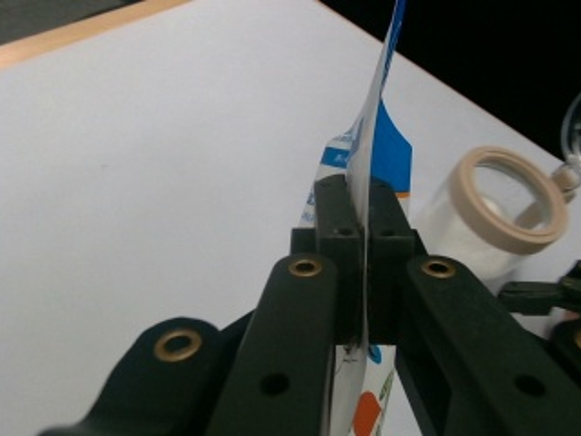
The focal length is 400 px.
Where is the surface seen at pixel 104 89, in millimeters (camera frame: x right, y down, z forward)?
(-158, -110, 350)

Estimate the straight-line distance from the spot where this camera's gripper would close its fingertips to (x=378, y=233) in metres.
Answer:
0.025

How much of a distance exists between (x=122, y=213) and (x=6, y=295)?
0.267 ft

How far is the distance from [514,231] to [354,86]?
0.260 metres

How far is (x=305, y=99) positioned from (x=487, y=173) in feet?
0.660

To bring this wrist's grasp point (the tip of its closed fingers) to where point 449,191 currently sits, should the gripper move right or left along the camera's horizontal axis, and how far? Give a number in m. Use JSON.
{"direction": "right", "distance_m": 0.087}

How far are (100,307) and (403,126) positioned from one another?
1.054 ft

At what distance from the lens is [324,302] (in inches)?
2.67

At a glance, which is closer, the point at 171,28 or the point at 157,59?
the point at 157,59

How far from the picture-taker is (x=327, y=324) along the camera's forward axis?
63 millimetres

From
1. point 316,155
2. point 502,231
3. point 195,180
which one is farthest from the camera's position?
point 316,155

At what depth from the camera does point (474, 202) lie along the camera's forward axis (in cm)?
23.5

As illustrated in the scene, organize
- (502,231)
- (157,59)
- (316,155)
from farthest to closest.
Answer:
(157,59) > (316,155) > (502,231)

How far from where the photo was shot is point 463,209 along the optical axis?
0.793 feet

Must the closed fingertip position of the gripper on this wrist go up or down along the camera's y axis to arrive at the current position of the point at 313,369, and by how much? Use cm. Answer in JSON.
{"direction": "down", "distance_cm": 1.9}

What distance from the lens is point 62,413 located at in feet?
0.709

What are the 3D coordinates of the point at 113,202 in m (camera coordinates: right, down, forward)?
(-0.125, -0.011, 0.292)

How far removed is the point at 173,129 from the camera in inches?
13.42

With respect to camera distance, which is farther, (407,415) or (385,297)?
(407,415)

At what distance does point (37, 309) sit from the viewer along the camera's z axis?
243 millimetres

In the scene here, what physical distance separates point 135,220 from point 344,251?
9.28 inches

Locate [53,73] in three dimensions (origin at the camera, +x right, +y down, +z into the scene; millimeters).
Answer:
(-199, -122, 349)

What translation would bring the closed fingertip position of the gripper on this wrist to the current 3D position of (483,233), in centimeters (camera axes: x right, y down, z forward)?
(10.2, 0.8, 12.6)

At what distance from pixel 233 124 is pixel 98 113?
108 millimetres

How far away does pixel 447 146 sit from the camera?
40.6 centimetres

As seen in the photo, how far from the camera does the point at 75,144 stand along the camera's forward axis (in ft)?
1.029
